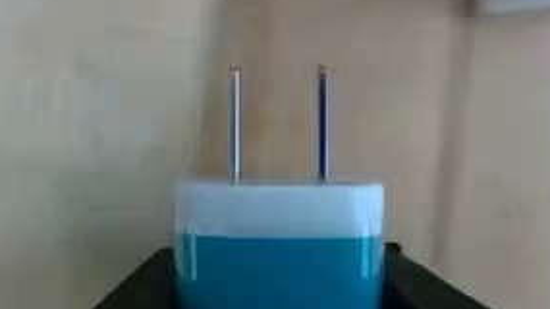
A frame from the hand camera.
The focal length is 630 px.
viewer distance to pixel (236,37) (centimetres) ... 12.0
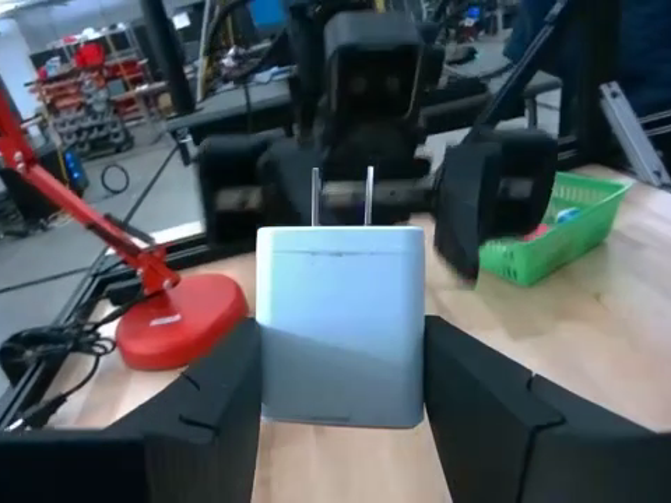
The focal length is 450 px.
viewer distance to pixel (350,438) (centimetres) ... 33.0
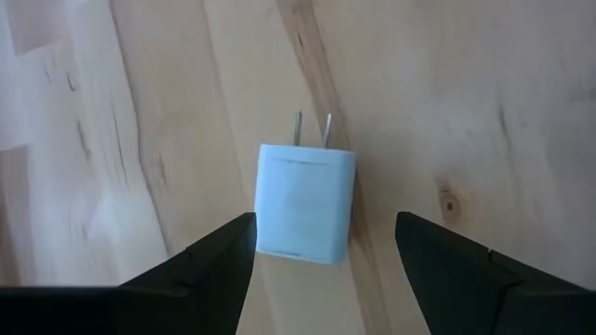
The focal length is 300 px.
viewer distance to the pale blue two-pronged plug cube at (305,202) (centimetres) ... 11.5
